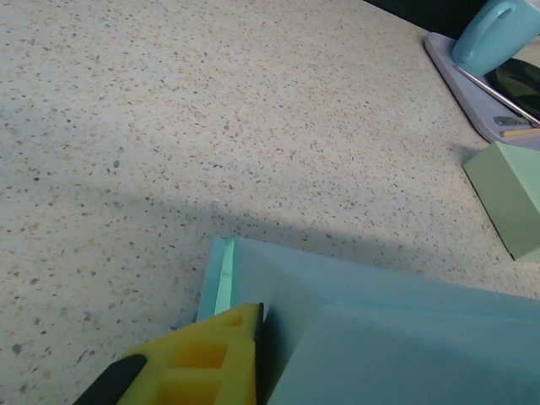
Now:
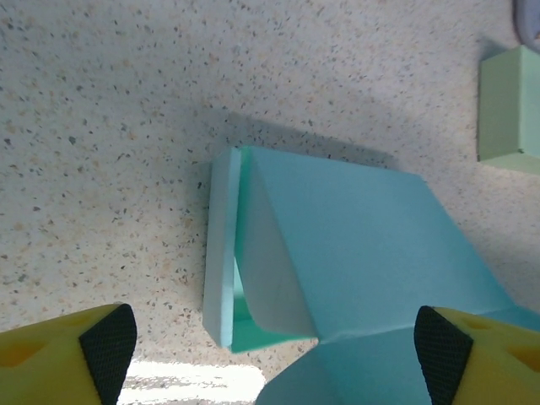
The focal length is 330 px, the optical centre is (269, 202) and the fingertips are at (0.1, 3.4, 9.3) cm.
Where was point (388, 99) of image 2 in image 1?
[389, 219]
